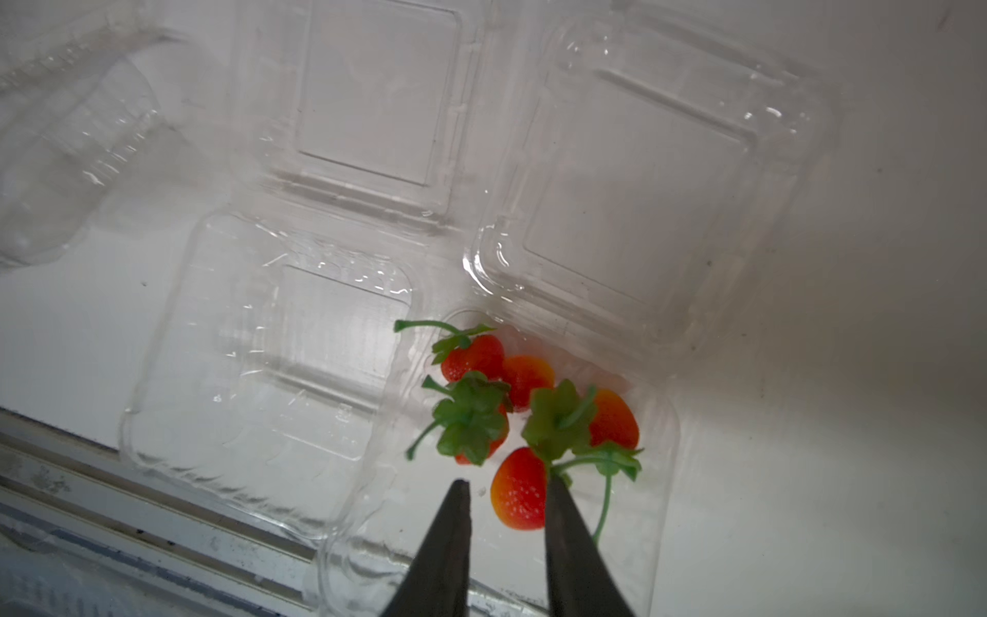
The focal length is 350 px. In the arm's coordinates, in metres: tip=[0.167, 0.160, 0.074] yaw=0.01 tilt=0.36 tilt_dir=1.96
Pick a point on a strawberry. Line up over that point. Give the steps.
Strawberry: pixel (518, 489)
Going straight down, the gripper lands at: (511, 435)
Offset right in the image ≈ 0.003 m
Offset up in the image ≈ -0.020 m
Image right, in the arm's axes = (cos(yaw), sin(yaw)) = (cos(0.01), sin(0.01)) = (1.000, 0.010)
Image up, in the arm's axes = (-sin(yaw), cos(yaw)) = (-0.010, 1.000)
Move = offset right × image right + offset up × image up = 0.003 × (1.000, 0.010) + (-0.020) × (-0.010, 1.000) = (0.003, -0.020) m
Goal = tip + move = (0.167, 0.160) + (0.003, -0.020) = (0.170, 0.140) m
Length of the move = √(0.003² + (-0.020)²) = 0.02022 m
Lined up before the move (within 0.02 m)? 0.02022 ≥ 0.02, so no
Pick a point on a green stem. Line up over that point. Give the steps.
Green stem: pixel (437, 422)
Going straight down, the gripper lands at: (511, 435)
Offset right in the image ≈ -0.029 m
Offset up in the image ≈ 0.001 m
Image right, in the arm's axes = (cos(yaw), sin(yaw)) = (cos(0.01), sin(0.01)) = (1.000, 0.010)
Image up, in the arm's axes = (-sin(yaw), cos(yaw)) = (-0.010, 1.000)
Move = offset right × image right + offset up × image up = -0.029 × (1.000, 0.010) + 0.001 × (-0.010, 1.000) = (-0.029, 0.001) m
Goal = tip + move = (0.167, 0.160) + (-0.029, 0.001) = (0.138, 0.161) m
Length of the move = √((-0.029)² + 0.001²) = 0.029 m
Lined up before the move (within 0.02 m)? 0.029 ≥ 0.02, so no
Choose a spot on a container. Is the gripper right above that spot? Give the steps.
Container: pixel (536, 168)
Going straight down, the gripper lands at: (511, 435)
Offset right in the image ≈ 0.007 m
Offset up in the image ≈ 0.097 m
Image right, in the arm's axes = (cos(yaw), sin(yaw)) = (cos(0.01), sin(0.01)) = (1.000, 0.010)
Image up, in the arm's axes = (-sin(yaw), cos(yaw)) = (-0.010, 1.000)
Move = offset right × image right + offset up × image up = 0.007 × (1.000, 0.010) + 0.097 × (-0.010, 1.000) = (0.006, 0.097) m
Goal = tip + move = (0.167, 0.160) + (0.006, 0.097) = (0.173, 0.257) m
Length of the move = √(0.006² + 0.097²) = 0.097 m
Lined up (within 0.02 m)? 0.097 ≥ 0.02, so no
